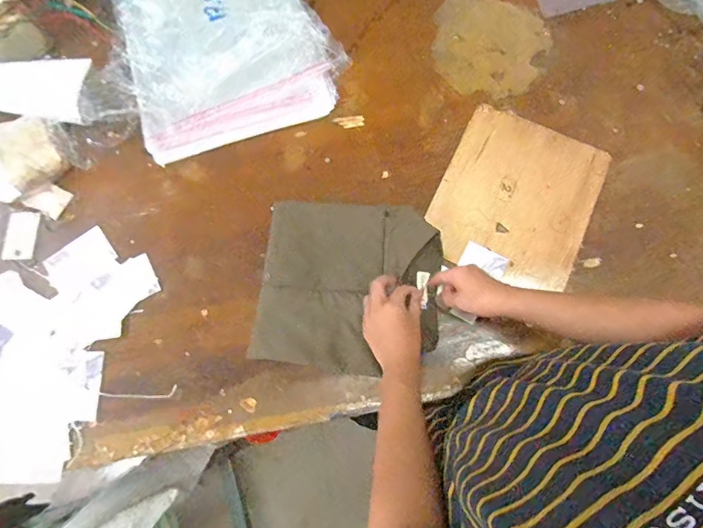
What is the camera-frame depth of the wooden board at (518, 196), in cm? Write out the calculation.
Opposite edges: (565, 135), (506, 283)
Actual size across the view ≈ 26.5 cm
Size in pixels = sqrt((565 - 506)^2 + (283 - 135)^2) = 159 px
Focal length ≈ 420 px
Distance from the camera = focal length * actual size / size in pixels = 420 * 26.5 / 159 = 70.0 cm
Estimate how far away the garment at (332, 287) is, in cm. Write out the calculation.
Opposite edges: (264, 262), (445, 262)
Actual size across the view ≈ 27.6 cm
Size in pixels = 445 - 264 = 181 px
Distance from the camera = focal length * actual size / size in pixels = 420 * 27.6 / 181 = 64.0 cm
